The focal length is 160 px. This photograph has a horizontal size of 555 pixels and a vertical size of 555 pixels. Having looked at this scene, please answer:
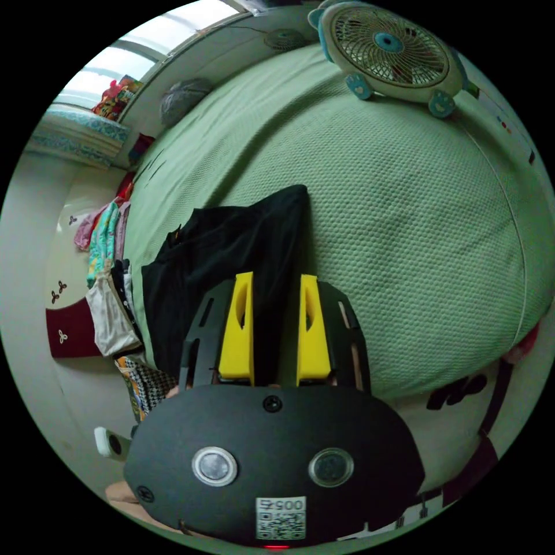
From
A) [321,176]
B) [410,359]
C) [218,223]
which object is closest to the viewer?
[410,359]

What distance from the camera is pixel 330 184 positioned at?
0.195 metres

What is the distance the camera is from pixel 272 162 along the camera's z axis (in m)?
0.241

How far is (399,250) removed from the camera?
0.540ft

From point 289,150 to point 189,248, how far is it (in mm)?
274

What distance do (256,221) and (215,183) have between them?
16.5 centimetres

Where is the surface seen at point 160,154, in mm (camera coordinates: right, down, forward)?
(-686, -752, 635)

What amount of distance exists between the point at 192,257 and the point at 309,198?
0.829 ft

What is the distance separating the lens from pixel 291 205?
19.6 cm

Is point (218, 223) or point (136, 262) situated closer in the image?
point (218, 223)

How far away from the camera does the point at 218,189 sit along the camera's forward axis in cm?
28.3

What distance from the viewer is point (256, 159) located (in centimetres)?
25.7

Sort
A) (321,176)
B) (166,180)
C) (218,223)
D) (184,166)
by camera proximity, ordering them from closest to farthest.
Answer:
(321,176), (218,223), (184,166), (166,180)

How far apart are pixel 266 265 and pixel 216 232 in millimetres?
131

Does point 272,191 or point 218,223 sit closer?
point 272,191

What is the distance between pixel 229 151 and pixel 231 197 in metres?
0.150

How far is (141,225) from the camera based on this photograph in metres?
0.547

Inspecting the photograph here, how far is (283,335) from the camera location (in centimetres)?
21.6

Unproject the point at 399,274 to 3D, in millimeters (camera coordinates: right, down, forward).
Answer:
(150, -9, 164)

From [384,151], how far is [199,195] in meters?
0.395

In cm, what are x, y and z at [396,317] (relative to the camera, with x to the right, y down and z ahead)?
(14.7, 4.3, 16.2)

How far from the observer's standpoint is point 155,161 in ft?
2.131

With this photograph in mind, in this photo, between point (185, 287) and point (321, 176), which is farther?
point (185, 287)
